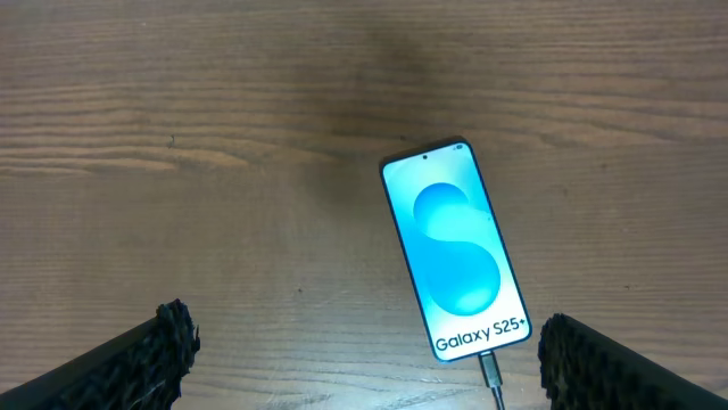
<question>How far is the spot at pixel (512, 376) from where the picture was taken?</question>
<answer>~27.6 cm</answer>
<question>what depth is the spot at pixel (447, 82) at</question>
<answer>~31.3 cm</answer>
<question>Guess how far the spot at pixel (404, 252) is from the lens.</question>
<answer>~28.6 cm</answer>
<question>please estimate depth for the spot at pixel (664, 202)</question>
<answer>~29.0 cm</answer>
